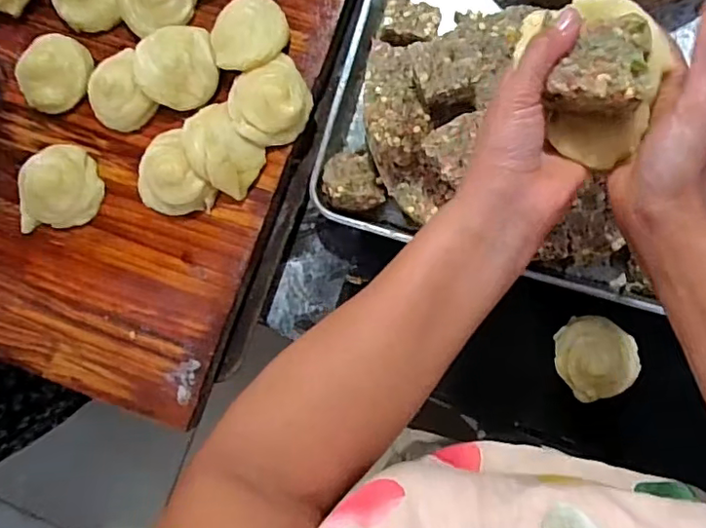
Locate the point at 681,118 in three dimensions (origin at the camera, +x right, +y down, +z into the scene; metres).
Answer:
(0.179, -0.079, 0.293)

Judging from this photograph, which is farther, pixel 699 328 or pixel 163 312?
pixel 163 312

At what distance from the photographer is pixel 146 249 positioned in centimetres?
60.0

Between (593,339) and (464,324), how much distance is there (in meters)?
0.278

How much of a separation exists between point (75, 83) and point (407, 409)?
1.667 ft

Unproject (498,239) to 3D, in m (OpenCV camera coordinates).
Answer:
(0.083, -0.015, 0.317)

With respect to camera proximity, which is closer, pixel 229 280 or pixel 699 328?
pixel 699 328

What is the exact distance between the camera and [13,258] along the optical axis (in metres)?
0.631

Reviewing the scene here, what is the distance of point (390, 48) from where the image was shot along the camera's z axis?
0.544m

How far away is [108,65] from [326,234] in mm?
285

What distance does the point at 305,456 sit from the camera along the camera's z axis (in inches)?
11.82

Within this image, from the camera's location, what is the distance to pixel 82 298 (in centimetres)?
60.9

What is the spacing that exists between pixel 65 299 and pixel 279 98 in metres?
0.305

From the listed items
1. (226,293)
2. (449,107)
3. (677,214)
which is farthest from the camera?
(226,293)

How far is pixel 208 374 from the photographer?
0.595m

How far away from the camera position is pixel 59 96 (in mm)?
603

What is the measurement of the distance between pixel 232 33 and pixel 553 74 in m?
0.374

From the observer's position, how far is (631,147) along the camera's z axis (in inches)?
13.38

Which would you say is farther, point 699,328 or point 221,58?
point 221,58

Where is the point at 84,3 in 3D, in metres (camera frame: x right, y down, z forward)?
(-0.286, -0.279, 0.594)

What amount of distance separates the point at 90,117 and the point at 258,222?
22.3 centimetres

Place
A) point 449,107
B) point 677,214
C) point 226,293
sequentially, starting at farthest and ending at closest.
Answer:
point 226,293 → point 449,107 → point 677,214

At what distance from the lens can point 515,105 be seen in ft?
1.025
